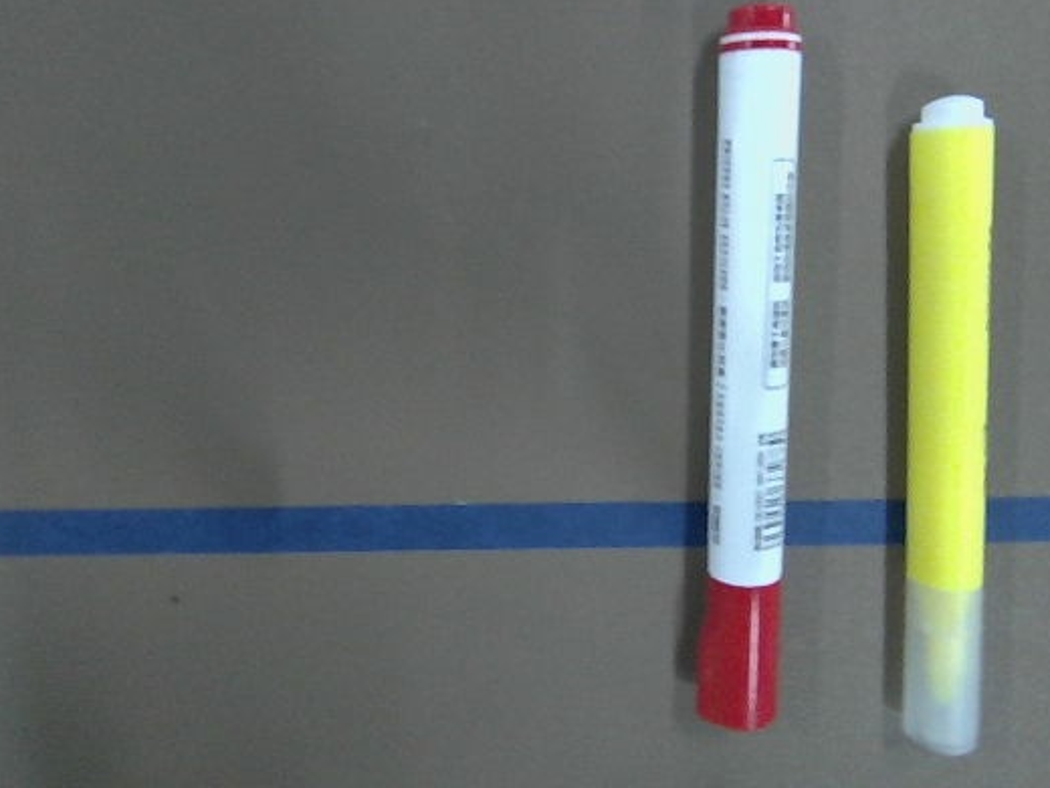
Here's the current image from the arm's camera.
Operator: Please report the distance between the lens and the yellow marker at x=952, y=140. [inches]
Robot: 7.0
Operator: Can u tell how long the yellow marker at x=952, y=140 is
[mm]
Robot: 132
